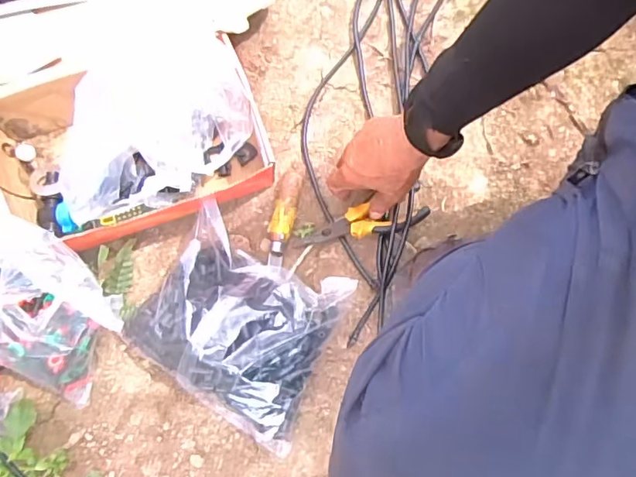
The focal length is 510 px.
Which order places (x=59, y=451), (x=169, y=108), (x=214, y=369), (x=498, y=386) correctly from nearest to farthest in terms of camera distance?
(x=498, y=386) → (x=214, y=369) → (x=59, y=451) → (x=169, y=108)

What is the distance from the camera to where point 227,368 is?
18.90 inches

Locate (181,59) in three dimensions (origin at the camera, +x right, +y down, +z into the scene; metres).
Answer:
(-0.176, -0.231, 0.658)

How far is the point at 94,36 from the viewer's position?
25.93 inches

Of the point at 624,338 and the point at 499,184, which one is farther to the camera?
the point at 499,184

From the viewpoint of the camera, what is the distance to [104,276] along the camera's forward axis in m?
0.562

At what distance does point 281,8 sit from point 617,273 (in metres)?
0.610

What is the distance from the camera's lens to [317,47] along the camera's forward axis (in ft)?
2.237

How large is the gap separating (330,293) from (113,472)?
0.293 metres

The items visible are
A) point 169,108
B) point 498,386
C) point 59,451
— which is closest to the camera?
point 498,386

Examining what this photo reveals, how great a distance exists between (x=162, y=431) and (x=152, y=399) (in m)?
0.036

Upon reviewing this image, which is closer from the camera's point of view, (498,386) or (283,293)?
(498,386)

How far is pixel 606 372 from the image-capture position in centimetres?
19.8

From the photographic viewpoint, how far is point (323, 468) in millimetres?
523

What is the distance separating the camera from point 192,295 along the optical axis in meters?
0.512

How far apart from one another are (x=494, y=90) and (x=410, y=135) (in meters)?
0.084

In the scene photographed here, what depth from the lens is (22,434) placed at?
20.08 inches

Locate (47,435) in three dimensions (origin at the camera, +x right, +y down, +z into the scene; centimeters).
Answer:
(-28.9, 21.1, 54.6)

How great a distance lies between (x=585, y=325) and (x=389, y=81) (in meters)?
0.531

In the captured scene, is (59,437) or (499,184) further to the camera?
(499,184)

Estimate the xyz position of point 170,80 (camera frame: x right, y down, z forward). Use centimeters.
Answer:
(-18.6, -19.9, 64.4)

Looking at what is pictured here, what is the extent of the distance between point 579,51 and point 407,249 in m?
0.281

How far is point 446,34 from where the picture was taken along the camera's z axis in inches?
27.36
